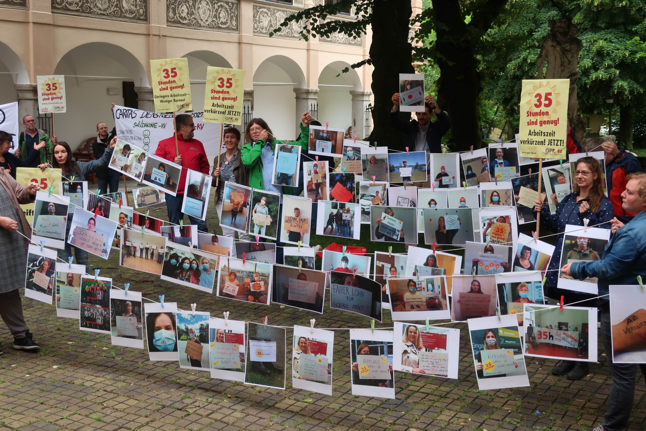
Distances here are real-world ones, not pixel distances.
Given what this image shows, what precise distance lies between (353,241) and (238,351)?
6025 millimetres

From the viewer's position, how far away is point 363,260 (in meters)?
5.42

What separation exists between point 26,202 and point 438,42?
8.30 meters

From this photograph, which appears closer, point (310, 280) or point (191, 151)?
point (310, 280)

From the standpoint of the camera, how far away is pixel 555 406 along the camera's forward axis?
480 centimetres

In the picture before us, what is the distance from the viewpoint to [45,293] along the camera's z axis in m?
5.74

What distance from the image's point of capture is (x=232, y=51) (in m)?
21.3

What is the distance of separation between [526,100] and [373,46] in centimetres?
618

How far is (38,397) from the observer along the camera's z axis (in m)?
5.03

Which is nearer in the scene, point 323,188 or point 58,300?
point 58,300

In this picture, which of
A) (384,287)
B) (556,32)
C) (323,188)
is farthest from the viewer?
(556,32)

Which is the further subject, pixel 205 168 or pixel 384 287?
pixel 205 168

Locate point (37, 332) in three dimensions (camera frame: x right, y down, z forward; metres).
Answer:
(-2.94, 1.21, 6.56)

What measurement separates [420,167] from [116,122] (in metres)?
6.87

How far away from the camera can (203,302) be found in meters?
7.76

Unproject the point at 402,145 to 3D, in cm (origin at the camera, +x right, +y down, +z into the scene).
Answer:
(136, -120, 1095)

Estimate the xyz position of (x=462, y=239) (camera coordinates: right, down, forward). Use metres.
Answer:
(1.41, 0.24, 6.47)

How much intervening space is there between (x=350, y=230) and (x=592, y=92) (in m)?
22.9

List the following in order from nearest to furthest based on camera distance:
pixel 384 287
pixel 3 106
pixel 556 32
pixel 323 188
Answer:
pixel 384 287
pixel 323 188
pixel 556 32
pixel 3 106

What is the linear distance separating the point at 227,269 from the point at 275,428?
1.51m

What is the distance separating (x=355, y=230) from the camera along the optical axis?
254 inches

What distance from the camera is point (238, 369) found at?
15.2ft

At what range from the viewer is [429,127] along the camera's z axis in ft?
28.2
